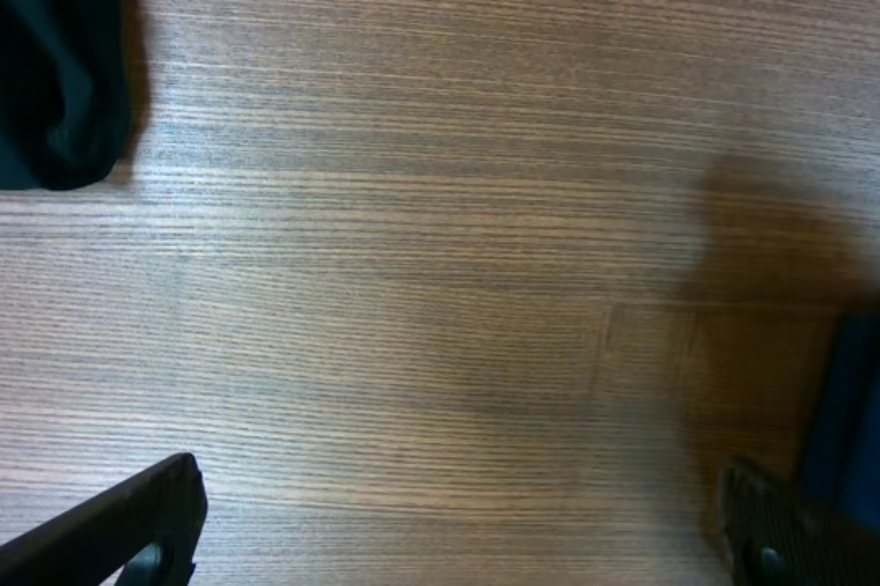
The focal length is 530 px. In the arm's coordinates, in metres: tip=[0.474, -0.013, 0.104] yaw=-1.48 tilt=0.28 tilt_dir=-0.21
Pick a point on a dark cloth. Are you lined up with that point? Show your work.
Dark cloth: at (33, 75)
Where the gripper would land: (435, 324)
Offset right in the image ~ -0.120 m
Offset up in the image ~ 0.083 m
Image right, in the arm's axes = (cos(yaw), sin(yaw)) = (cos(-1.48), sin(-1.48)) = (0.091, -0.996)
Image up, in the arm's axes = (-sin(yaw), cos(yaw)) = (0.996, 0.091)
Move = offset right * image right + offset up * image up = -0.120 * (0.091, -0.996) + 0.083 * (0.996, 0.091) = (0.072, 0.127) m
Goal = tip + move = (0.474, -0.013) + (0.072, 0.127) = (0.546, 0.114) m
Distance to move = sqrt(0.072**2 + 0.127**2) = 0.146 m
Lined up (within 0.02 m)? 0.146 >= 0.02, so no
